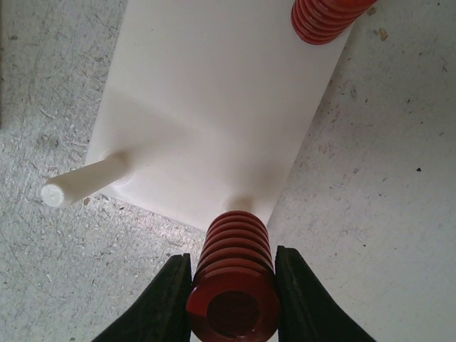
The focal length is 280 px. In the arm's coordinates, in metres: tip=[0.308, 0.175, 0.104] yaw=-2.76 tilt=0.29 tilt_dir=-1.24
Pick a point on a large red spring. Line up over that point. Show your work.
Large red spring: pixel (233, 306)
Spot straight below the gripper: (228, 265)
Offset right in the picture ≈ 0.002 m
Offset up in the picture ≈ -0.008 m
Picture right, in the arm's axes = (cos(yaw), sin(yaw)) = (cos(-2.76), sin(-2.76)) = (-0.928, -0.372)
Picture up, in the arm's axes = (-sin(yaw), cos(yaw)) = (0.372, -0.928)
Move = offset right × picture right + offset up × picture up = 0.002 × (-0.928, -0.372) + (-0.008) × (0.372, -0.928) = (-0.005, 0.007) m
Target = tip + move = (0.308, 0.175) + (-0.005, 0.007) = (0.303, 0.182) m
Distance to move = √((-0.005)² + 0.007²) = 0.009 m
Lined up before moving (within 0.02 m)? 0.009 < 0.02, so yes
